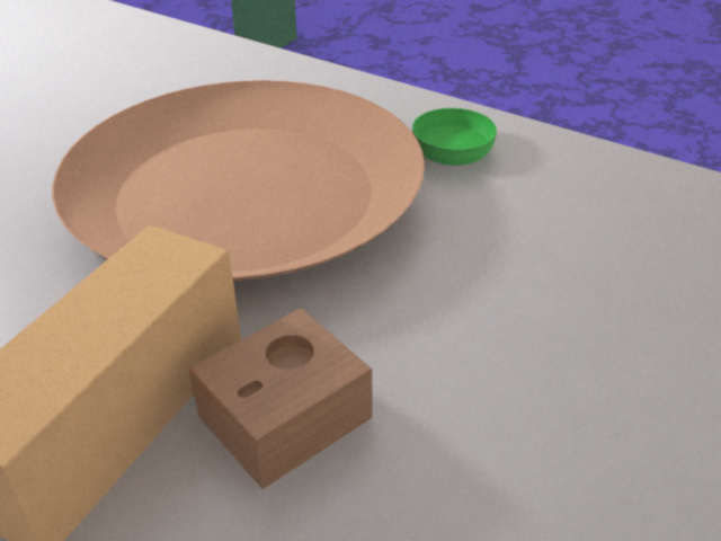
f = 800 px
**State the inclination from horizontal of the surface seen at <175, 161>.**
Roughly 0°.

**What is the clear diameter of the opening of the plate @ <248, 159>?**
Roughly 27 cm.

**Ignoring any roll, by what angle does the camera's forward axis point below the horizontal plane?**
Roughly 39°.

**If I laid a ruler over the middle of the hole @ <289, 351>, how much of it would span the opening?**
Roughly 3 cm.

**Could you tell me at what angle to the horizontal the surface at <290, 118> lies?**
Roughly 28°.

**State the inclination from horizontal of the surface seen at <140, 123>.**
Roughly 36°.

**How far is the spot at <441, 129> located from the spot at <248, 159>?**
Roughly 17 cm.

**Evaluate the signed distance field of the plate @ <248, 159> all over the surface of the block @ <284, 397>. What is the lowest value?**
Roughly 5 cm.

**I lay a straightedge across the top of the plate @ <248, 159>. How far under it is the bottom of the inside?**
Roughly 3 cm.

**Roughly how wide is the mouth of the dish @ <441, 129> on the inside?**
Roughly 7 cm.

